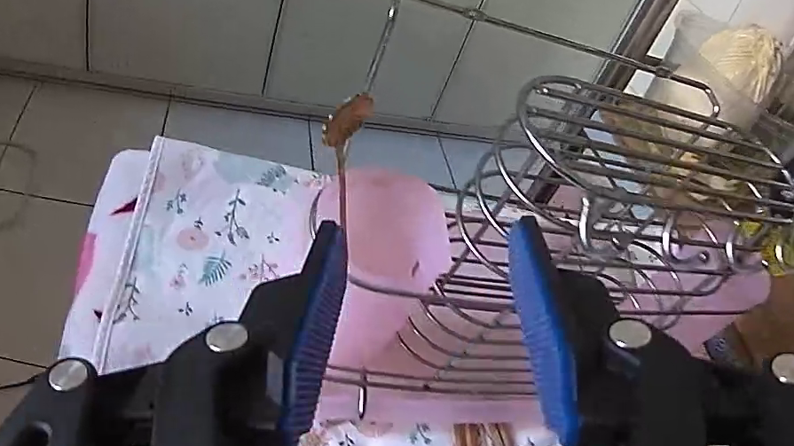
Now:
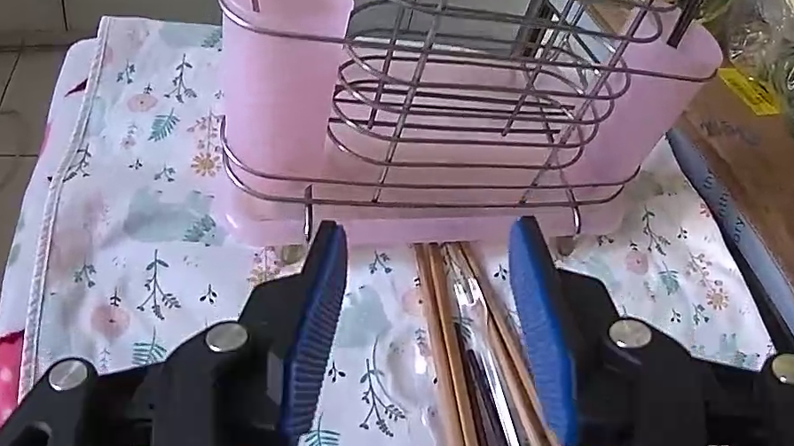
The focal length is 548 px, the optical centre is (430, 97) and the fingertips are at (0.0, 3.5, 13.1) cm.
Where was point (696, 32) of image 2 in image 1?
[752, 270]
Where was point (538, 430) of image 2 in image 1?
out of view
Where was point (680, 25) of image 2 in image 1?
[734, 263]
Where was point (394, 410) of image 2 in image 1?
out of view
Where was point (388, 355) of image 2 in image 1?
out of view
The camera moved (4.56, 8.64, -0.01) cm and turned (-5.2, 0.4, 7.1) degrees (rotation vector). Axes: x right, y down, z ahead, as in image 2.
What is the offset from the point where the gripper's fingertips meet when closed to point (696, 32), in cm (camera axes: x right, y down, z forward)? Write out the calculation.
Match in image 1: (752, 270)
Lens distortion: too large to triangulate
Depth: about 30.0 cm
Right of the camera: about 16.0 cm
Down from the camera: about -3.9 cm
From the fingertips = (right, down, depth) - fingertips = (16.0, -3.9, 30.0) - (0.0, 3.5, 13.1) = (16.0, -7.4, 16.9) cm
Would closing now pinch that exact spot? no
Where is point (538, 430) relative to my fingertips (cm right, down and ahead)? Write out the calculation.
Match in image 1: out of view, so can't triangulate
Depth: about 25.6 cm
Right of the camera: about 5.9 cm
Down from the camera: about 18.3 cm
From the fingertips = (right, down, depth) - fingertips = (5.9, 18.3, 25.6) - (0.0, 3.5, 13.1) = (5.9, 14.8, 12.5) cm
Would closing now pinch that exact spot? no
